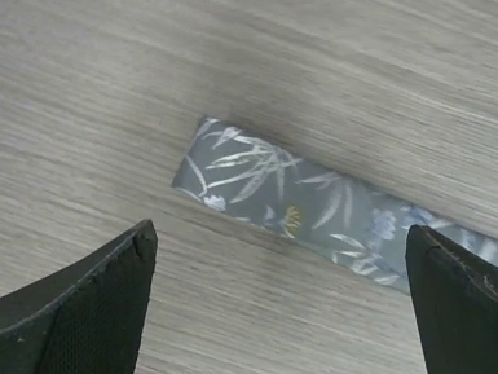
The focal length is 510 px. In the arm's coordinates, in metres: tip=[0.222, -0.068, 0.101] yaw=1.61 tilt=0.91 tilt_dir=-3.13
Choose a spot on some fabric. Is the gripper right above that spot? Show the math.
Fabric: at (320, 214)
Going straight down, the gripper lands at: (281, 223)
Offset right in the image ≈ 0.016 m
Offset up in the image ≈ 0.004 m
Image right, in the arm's axes = (cos(yaw), sin(yaw)) = (cos(1.61), sin(1.61)) = (-0.039, 0.999)
Image up, in the arm's axes = (-sin(yaw), cos(yaw)) = (-0.999, -0.039)
Move = offset right · image right + offset up · image up = 0.016 · (-0.039, 0.999) + 0.004 · (-0.999, -0.039) = (-0.005, 0.016) m
Goal = tip + move = (0.222, -0.068) + (-0.005, 0.016) = (0.217, -0.052) m
Distance to move = √((-0.005)² + 0.016²) = 0.017 m
Lined up (within 0.02 m)? 0.017 < 0.02, so yes
